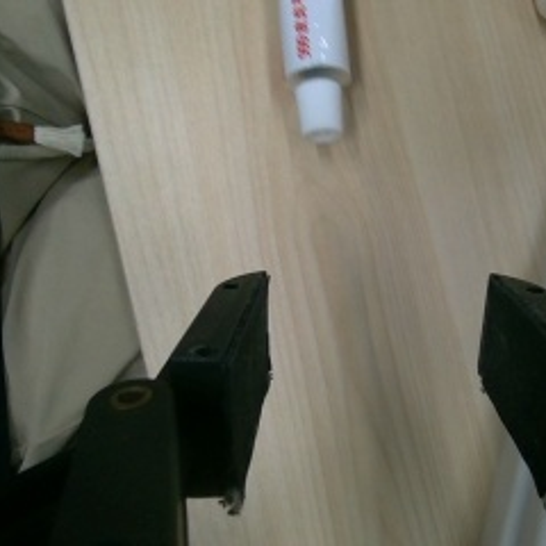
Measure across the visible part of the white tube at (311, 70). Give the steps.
Real span ≈ 1.9 cm
Edges: (287, 73), (348, 67)
Span in the image = √((348 - 287)² + (73 - 67)²) = 61 px
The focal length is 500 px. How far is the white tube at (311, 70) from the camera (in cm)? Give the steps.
Distance from the camera = focal length × real span / span in the image = 500 × 1.9 / 61 = 15.6 cm
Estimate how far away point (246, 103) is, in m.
0.17
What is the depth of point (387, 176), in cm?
16.9
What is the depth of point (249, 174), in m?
0.17
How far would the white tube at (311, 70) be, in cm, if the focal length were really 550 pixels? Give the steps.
Distance from the camera = focal length × real span / span in the image = 550 × 1.9 / 61 = 17.1 cm
